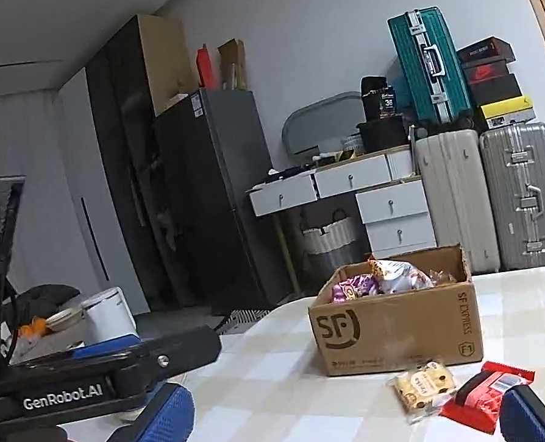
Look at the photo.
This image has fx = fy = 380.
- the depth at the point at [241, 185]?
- ~2.79 m
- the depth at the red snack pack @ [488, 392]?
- ~0.30 m
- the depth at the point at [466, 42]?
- ~2.20 m
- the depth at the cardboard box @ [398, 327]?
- ~0.43 m
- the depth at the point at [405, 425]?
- ~0.33 m
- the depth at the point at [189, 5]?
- ~3.15 m
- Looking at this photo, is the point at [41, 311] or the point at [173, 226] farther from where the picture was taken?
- The point at [173, 226]
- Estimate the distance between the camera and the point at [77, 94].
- ~3.38 m
